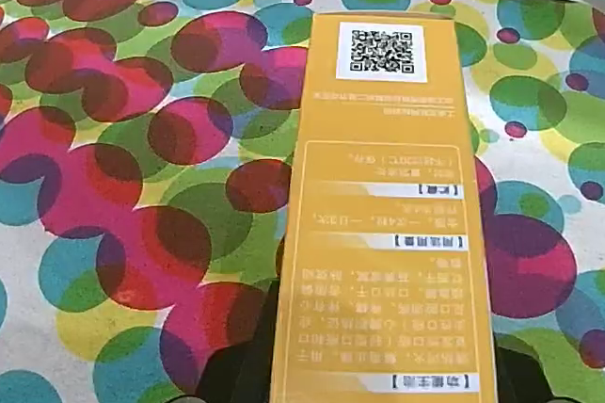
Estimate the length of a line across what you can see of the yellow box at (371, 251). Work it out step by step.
True size ≈ 2.9 cm
Endpoints: (284, 251), (483, 251)
Size in the image = 483 − 284 = 199 px
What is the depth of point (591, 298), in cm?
13.3
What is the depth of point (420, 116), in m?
0.100
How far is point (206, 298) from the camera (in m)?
0.128
